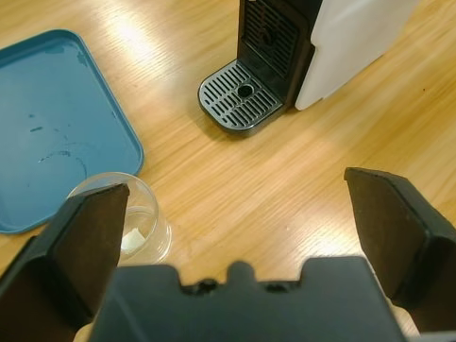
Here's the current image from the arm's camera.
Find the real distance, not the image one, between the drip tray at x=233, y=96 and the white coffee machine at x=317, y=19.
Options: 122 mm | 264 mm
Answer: 122 mm
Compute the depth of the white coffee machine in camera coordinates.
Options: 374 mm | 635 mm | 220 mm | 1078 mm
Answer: 220 mm
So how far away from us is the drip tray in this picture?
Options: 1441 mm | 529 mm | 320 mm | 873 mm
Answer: 320 mm
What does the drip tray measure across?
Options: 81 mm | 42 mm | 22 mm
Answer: 81 mm
